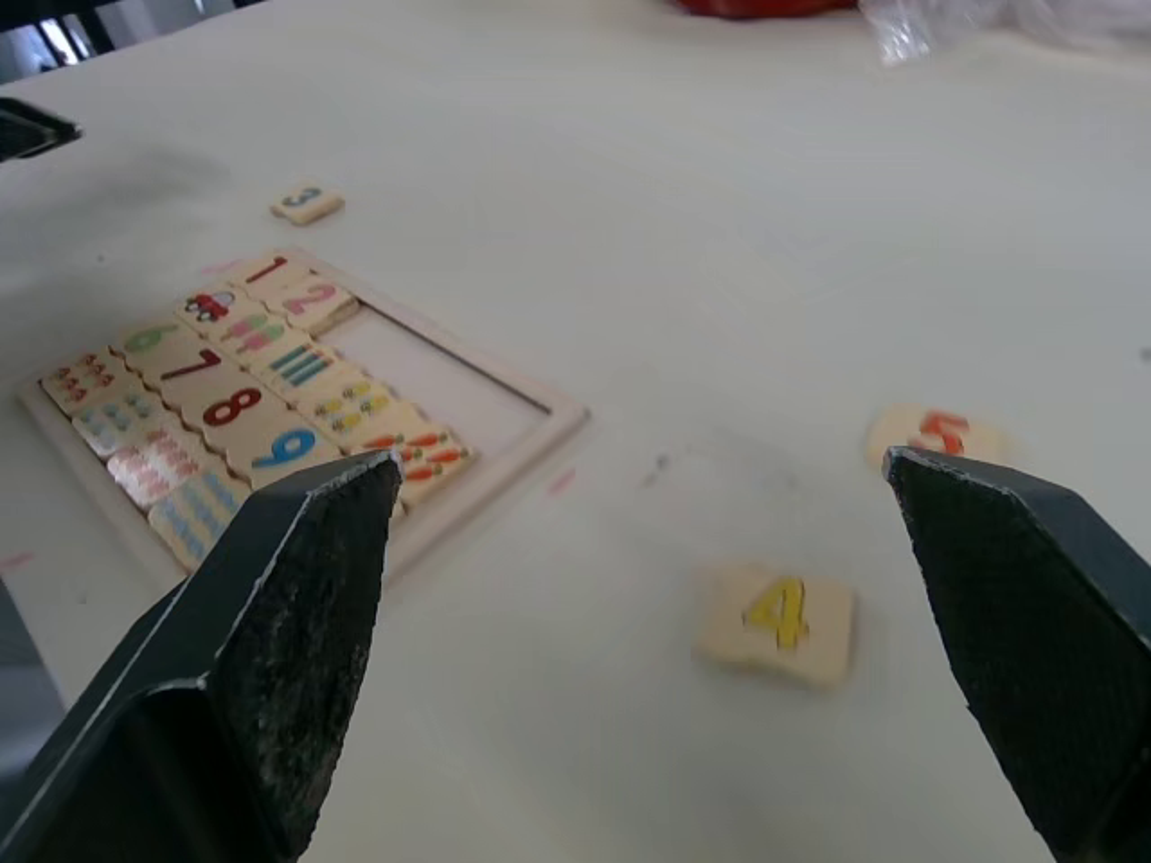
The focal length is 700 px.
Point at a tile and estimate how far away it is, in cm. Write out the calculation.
Pixel: (774, 621)
Edges: (707, 608), (849, 639)
Size in the image = sqrt((849 - 707)^2 + (639 - 608)^2) = 145 px
Physical size: about 3.4 cm
Distance from the camera = focal length * physical size / size in the image = 700 * 3.4 / 145 = 16.4 cm
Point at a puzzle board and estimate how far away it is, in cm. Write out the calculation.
Pixel: (281, 367)
Edges: (125, 542), (429, 321)
Size in the image = sqrt((429 - 125)^2 + (542 - 321)^2) = 376 px
Physical size: about 12.9 cm
Distance from the camera = focal length * physical size / size in the image = 700 * 12.9 / 376 = 24.0 cm
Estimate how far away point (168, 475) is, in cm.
22.9
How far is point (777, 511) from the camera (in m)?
0.195
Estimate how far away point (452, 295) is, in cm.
29.0
